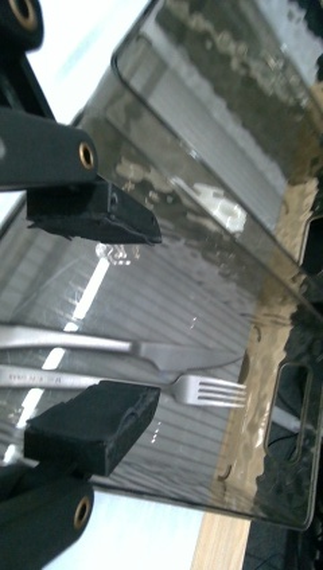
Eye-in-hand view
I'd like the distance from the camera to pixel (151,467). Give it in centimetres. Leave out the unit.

21.1

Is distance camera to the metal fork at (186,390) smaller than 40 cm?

yes

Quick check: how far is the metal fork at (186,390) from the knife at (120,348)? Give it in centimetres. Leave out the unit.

7.2

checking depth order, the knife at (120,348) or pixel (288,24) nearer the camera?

knife at (120,348)

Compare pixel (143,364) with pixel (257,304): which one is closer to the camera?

pixel (143,364)

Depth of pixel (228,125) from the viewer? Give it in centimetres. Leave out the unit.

31.9

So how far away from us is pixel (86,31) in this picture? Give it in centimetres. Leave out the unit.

23.0

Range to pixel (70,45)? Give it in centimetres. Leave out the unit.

22.0

